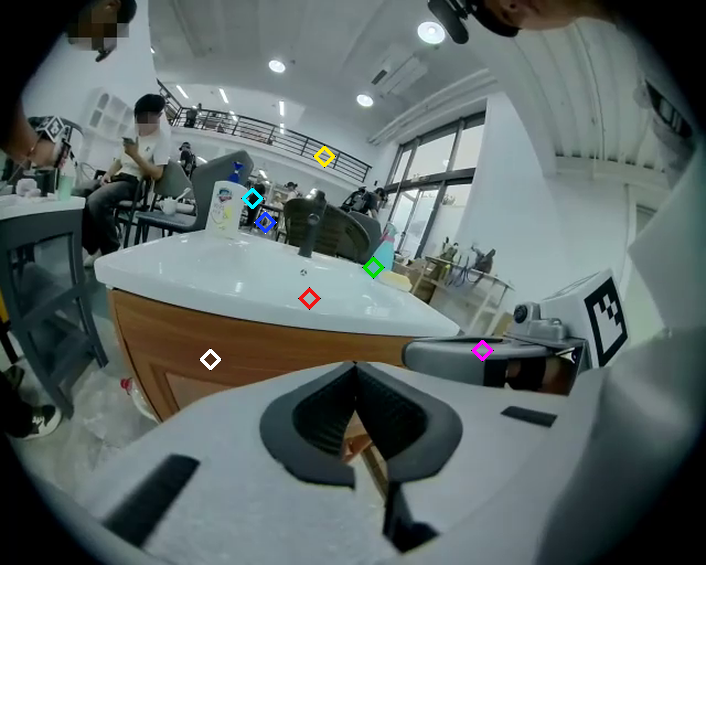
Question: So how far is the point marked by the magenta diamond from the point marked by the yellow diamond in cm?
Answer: Around 643 centimeters

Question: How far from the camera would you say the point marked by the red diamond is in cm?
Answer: Around 21 centimeters

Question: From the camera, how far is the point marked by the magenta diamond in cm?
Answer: Around 9 centimeters

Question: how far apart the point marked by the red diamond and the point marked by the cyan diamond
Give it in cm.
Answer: Around 498 centimeters

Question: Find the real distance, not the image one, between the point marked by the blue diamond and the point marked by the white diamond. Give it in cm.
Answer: Around 512 centimeters

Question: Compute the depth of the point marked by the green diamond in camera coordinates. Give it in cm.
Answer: Around 56 centimeters

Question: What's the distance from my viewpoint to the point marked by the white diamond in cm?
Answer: Around 16 centimeters

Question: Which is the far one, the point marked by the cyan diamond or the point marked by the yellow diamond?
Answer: The point marked by the yellow diamond

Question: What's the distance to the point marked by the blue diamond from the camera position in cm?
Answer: Around 437 centimeters

